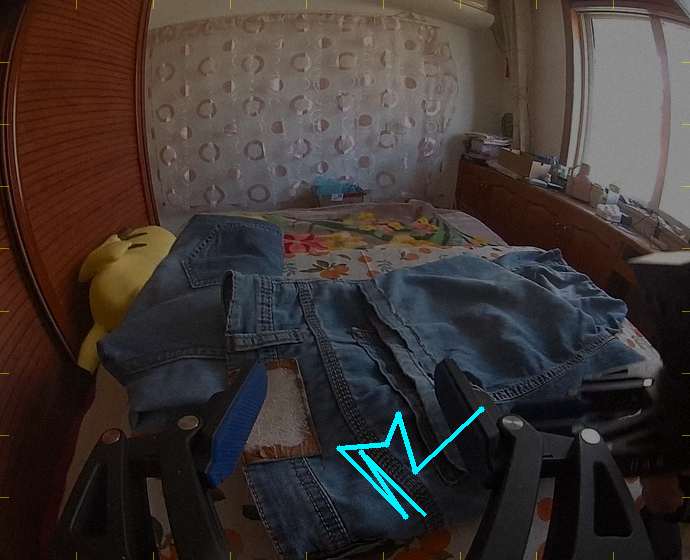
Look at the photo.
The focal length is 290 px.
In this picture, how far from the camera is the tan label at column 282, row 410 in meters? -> 0.167 m.
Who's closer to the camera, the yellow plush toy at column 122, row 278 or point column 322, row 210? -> The yellow plush toy at column 122, row 278.
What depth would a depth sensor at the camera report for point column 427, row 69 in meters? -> 1.657 m.
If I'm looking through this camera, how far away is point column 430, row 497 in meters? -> 0.124 m.
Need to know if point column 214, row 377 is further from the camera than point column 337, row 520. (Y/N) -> Y.
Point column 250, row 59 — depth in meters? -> 1.418 m.
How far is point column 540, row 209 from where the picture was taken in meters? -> 1.396 m.
